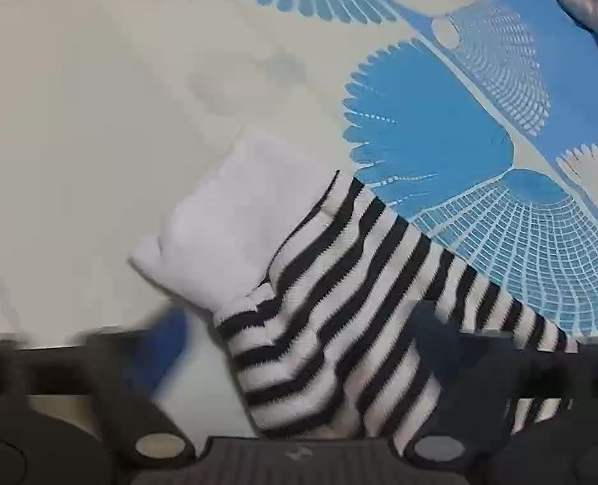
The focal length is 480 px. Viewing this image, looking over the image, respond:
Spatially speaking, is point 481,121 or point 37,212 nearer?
point 37,212

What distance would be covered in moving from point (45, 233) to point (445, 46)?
0.35 meters

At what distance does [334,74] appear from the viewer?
12.85 inches

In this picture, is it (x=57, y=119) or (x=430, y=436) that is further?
(x=57, y=119)

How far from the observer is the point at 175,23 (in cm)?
31.5

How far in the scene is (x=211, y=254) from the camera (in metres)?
0.22

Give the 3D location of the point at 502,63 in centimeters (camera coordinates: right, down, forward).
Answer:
(19.2, -16.5, 39.9)

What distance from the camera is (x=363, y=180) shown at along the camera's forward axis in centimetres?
28.3

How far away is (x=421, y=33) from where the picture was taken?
387 mm

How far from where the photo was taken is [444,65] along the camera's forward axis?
36.9 cm

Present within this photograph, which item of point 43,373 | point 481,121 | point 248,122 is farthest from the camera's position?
point 481,121

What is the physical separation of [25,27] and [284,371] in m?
0.29

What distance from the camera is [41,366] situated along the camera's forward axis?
8.4cm

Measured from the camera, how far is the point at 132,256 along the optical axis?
22.1 cm

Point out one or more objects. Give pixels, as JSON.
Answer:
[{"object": "white cuff", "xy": [242, 226]}]

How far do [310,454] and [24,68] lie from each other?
1.004 ft

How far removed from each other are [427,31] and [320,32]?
0.11 metres

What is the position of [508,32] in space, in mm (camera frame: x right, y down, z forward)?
(223, -219, 438)
